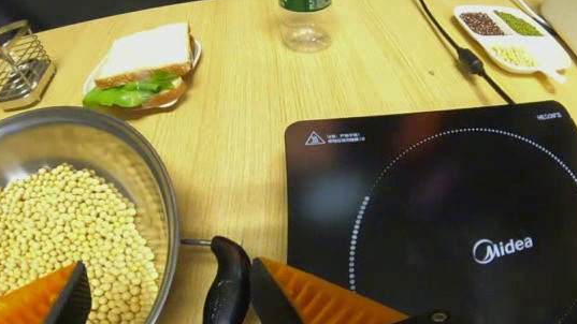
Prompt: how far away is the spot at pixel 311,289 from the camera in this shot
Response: ~12.1 cm

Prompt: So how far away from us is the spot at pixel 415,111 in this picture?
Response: ~33.3 cm

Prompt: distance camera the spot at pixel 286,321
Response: ~10.6 cm

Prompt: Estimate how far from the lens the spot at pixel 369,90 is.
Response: ~35.6 cm

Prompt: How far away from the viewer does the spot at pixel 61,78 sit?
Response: ~39.5 cm

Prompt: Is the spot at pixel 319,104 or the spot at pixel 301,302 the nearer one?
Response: the spot at pixel 301,302

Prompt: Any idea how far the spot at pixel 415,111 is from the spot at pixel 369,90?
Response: ~5.5 cm

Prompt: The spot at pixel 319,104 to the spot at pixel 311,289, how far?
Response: ~25.3 cm

